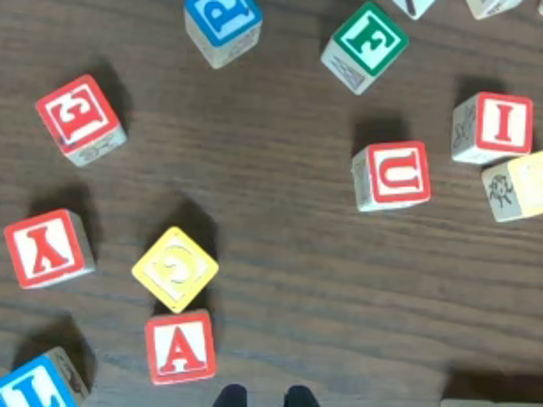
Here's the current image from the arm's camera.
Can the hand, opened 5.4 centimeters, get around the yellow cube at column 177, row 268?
yes

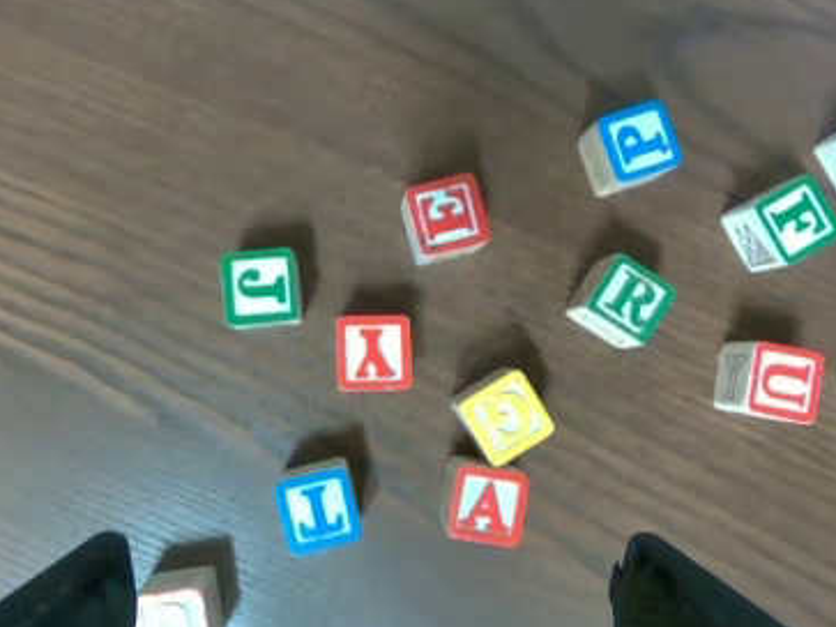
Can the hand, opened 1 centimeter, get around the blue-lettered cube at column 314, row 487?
no

